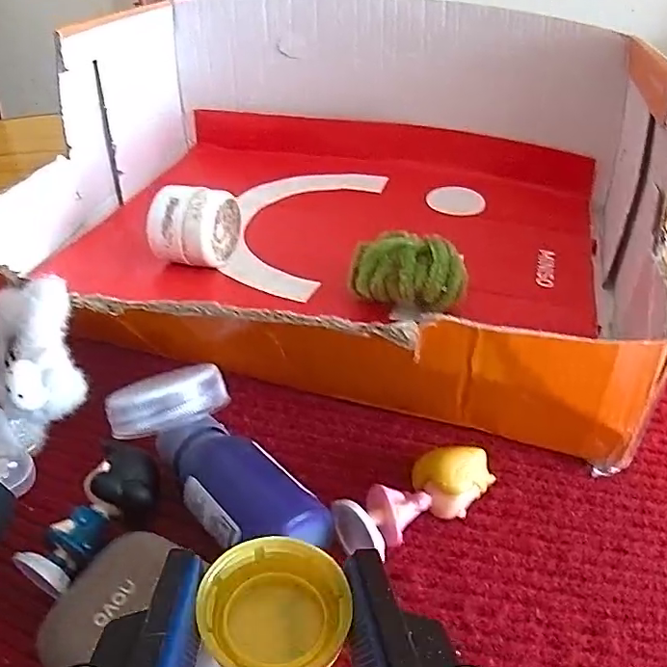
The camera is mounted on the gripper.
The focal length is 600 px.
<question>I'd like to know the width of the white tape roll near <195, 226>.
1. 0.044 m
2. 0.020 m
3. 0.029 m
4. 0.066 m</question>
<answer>1</answer>
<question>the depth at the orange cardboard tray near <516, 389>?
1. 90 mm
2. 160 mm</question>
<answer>2</answer>
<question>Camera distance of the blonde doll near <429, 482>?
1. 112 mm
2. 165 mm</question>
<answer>2</answer>
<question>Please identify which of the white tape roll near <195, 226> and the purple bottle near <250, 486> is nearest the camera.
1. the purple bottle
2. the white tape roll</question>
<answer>1</answer>
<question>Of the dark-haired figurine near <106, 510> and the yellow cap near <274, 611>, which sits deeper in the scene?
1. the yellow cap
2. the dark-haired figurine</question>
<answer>2</answer>
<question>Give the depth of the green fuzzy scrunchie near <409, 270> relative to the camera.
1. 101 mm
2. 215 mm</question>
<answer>2</answer>
